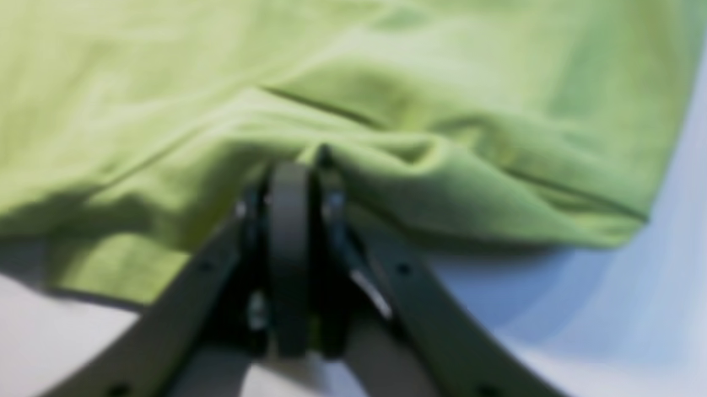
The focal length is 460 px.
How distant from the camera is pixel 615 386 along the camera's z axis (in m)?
0.126

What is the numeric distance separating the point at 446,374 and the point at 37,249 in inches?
7.39

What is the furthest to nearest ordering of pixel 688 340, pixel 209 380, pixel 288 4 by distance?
1. pixel 288 4
2. pixel 688 340
3. pixel 209 380

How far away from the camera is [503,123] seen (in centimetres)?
13.7

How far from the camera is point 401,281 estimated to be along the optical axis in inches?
3.17

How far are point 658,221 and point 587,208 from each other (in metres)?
0.023

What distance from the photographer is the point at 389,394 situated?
0.077m

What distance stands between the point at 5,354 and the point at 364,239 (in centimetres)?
16.7

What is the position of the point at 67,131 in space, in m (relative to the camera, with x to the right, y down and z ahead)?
(-0.126, -0.030, 0.195)

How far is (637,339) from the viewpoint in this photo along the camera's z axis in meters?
0.129

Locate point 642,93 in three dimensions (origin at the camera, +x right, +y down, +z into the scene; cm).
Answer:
(8.5, -3.1, 14.9)

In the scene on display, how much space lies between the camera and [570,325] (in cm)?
13.3

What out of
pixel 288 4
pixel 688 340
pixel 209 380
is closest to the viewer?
pixel 209 380

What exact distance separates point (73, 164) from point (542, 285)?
178 mm

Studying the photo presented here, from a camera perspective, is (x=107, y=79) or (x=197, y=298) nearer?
(x=197, y=298)

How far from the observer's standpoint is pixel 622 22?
0.524ft

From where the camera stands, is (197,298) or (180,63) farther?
(180,63)

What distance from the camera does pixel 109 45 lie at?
20.9cm

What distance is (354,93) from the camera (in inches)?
6.09

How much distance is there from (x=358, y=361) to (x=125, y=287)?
0.109 meters

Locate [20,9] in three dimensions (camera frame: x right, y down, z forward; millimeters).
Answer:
(-174, -99, 232)

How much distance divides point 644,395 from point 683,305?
0.087 feet

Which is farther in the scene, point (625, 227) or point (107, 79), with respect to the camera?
point (107, 79)
